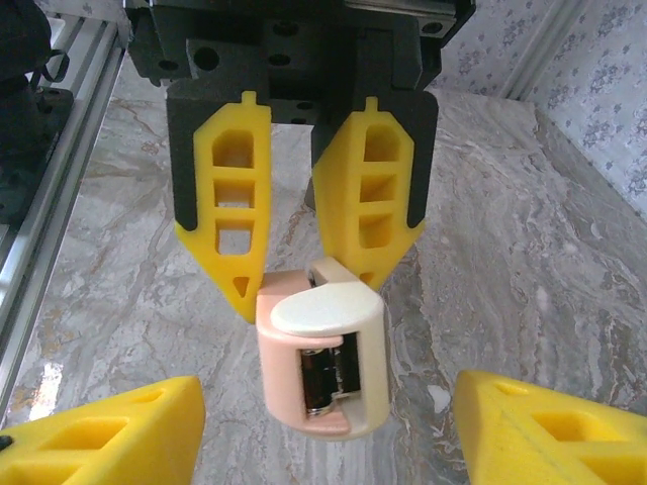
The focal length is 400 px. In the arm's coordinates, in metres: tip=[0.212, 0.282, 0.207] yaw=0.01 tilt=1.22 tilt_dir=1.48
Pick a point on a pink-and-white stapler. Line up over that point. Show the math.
Pink-and-white stapler: pixel (324, 364)
Where the gripper would land: (329, 392)
Offset right in the picture ≈ -0.005 m
Offset up in the picture ≈ 0.000 m
Picture right, in the arm's axes = (cos(yaw), sin(yaw)) = (cos(0.01), sin(0.01)) = (1.000, 0.010)
Picture up, in the arm's axes = (-sin(yaw), cos(yaw)) = (-0.010, 1.000)
Move = offset right × picture right + offset up × picture up = -0.005 × (1.000, 0.010) + 0.000 × (-0.010, 1.000) = (-0.005, 0.000) m
New position = tip + move = (0.212, 0.282) + (-0.005, 0.000) = (0.207, 0.282) m
Distance to move = √((-0.005)² + 0.000²) = 0.005 m
Lined up to begin with (within 0.02 m)? 0.005 < 0.02, so yes
